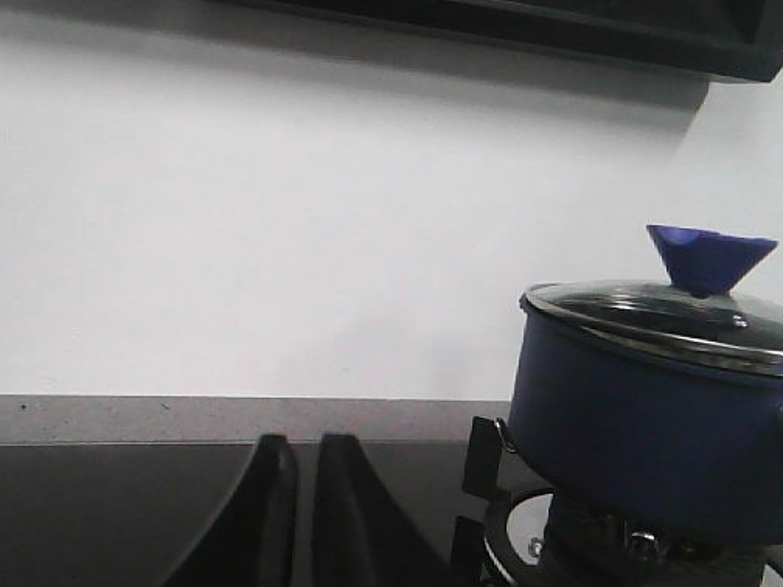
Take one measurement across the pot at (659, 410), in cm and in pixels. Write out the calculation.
Actual size ~ 14.7 cm
Opposite edges: (657, 225), (657, 531)
Size in pixels = 531 - 225 = 306 px
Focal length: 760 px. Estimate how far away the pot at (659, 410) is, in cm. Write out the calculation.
Depth = focal length * actual size / size in pixels = 760 * 14.7 / 306 = 36.5 cm
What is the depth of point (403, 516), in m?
0.087
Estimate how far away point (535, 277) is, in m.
0.672
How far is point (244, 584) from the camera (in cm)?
7.2
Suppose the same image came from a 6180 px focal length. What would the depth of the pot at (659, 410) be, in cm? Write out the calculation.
Depth = focal length * actual size / size in pixels = 6180 * 14.7 / 306 = 296.9 cm
